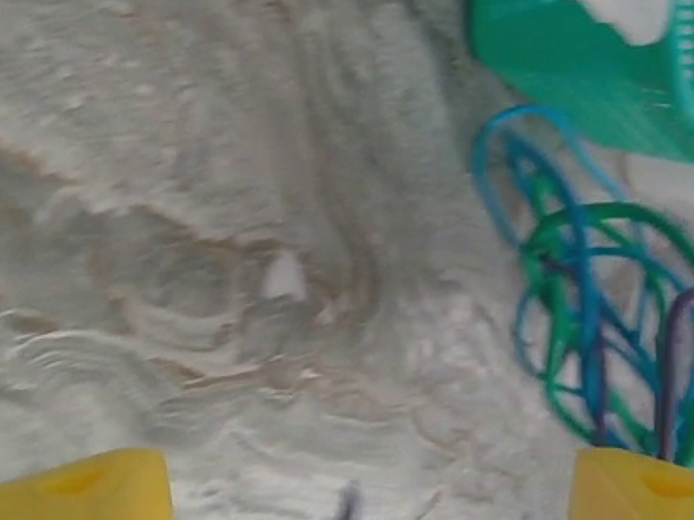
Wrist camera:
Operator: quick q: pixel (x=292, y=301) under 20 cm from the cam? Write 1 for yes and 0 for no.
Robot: 0
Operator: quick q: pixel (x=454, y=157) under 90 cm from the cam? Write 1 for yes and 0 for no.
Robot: 1
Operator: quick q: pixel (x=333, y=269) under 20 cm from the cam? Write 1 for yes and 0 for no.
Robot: 0
